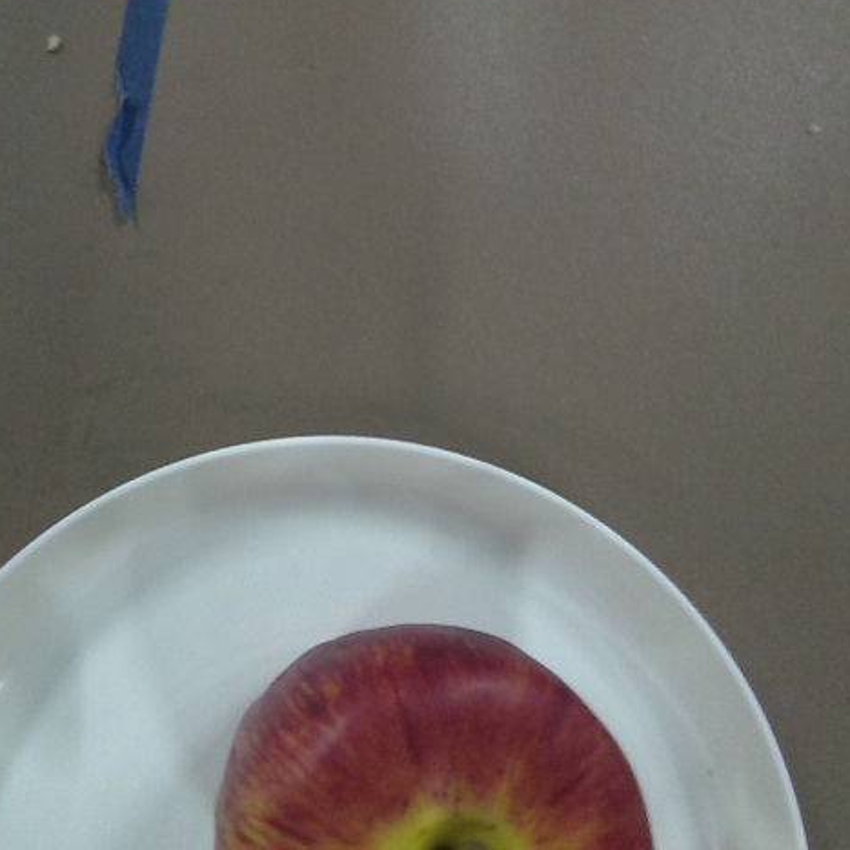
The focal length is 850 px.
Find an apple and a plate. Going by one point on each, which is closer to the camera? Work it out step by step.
Apple: at (434, 750), depth ~ 12.6 cm
Plate: at (113, 650), depth ~ 17.6 cm
Depths: 12.6 < 17.6
Answer: apple
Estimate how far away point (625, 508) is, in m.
0.190
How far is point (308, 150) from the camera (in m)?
0.198
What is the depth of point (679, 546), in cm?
18.9
